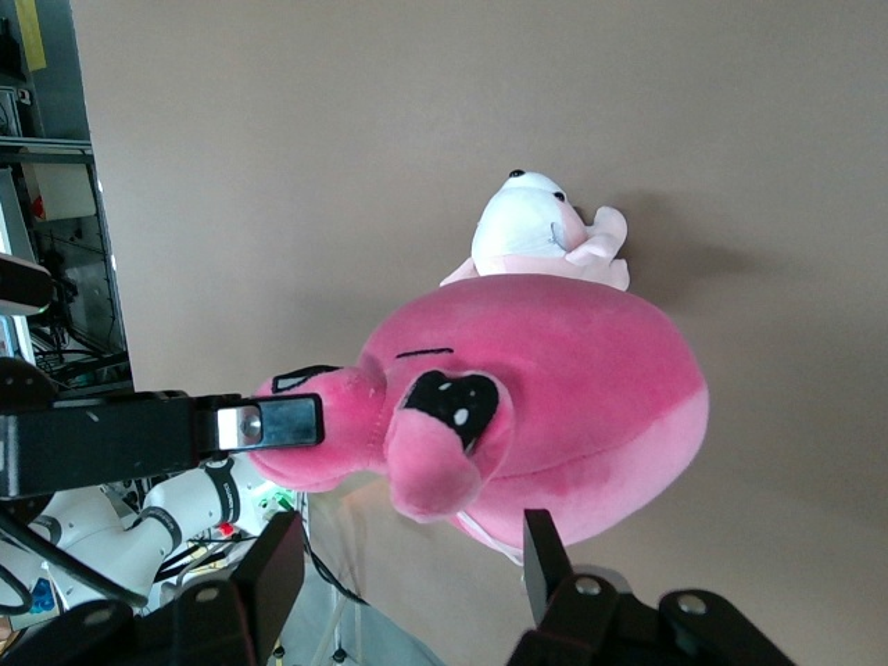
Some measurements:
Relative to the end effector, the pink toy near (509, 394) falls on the right.
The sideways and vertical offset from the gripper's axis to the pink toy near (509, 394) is 0.035 m right and 0.032 m up.
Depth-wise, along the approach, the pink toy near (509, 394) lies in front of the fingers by 0.045 m.
